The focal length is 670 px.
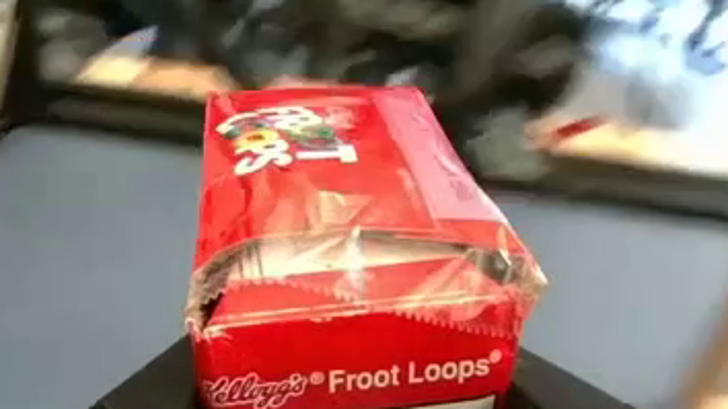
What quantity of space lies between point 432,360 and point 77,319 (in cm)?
33.3

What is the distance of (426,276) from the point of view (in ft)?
0.251

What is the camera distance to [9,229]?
0.419 meters

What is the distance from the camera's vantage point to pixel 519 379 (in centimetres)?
8.3

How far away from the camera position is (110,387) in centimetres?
32.5

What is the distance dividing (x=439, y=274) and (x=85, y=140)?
521 millimetres

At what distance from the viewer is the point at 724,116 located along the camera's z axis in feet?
10.729

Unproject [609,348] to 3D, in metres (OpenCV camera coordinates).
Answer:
(0.150, 0.089, 0.425)

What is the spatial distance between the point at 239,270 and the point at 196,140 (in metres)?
0.500

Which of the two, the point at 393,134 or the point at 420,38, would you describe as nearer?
the point at 393,134

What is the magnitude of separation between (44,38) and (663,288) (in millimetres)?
504

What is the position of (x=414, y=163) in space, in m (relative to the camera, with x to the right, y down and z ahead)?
(0.007, -0.006, 0.094)

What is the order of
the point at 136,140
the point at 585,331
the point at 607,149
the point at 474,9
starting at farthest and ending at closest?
the point at 607,149, the point at 136,140, the point at 585,331, the point at 474,9

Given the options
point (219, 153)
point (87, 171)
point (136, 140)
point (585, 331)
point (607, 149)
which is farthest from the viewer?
point (607, 149)

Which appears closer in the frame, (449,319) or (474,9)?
(449,319)

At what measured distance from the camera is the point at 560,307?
45.5 cm

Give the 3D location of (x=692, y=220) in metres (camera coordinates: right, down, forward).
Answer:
(0.272, 0.015, 0.592)

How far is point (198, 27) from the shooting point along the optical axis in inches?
20.09

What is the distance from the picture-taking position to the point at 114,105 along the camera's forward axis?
1.851 feet

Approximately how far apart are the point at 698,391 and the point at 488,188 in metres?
0.241

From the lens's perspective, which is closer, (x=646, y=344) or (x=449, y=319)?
(x=449, y=319)

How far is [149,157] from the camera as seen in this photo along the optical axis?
1.738ft
